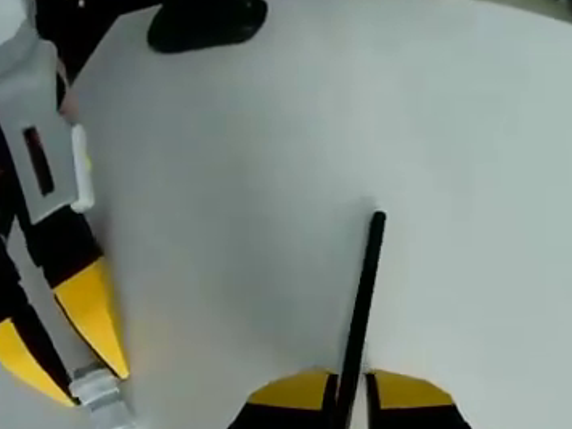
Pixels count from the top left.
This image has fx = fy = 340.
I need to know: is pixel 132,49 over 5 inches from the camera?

yes

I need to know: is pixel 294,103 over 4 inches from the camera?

yes

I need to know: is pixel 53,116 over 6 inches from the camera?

no

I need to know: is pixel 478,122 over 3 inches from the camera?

yes

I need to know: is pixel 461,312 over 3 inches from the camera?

yes

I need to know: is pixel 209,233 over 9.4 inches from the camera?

no

